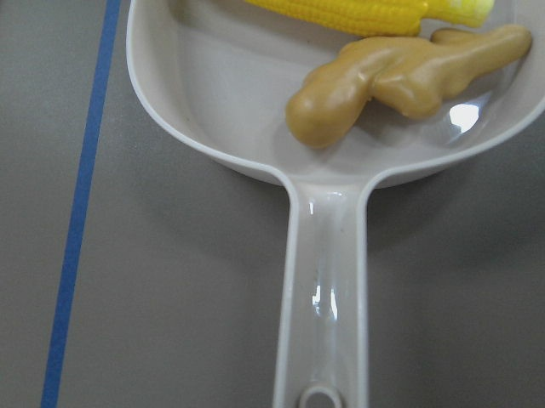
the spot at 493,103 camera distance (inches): 8.8
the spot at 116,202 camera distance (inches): 9.5
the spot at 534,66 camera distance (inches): 8.1
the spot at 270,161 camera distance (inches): 9.1
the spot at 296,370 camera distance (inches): 5.7
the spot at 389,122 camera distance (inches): 9.0
